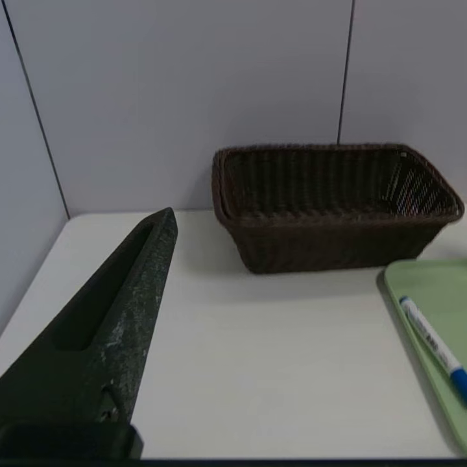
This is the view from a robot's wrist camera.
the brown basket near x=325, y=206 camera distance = 64.3 centimetres
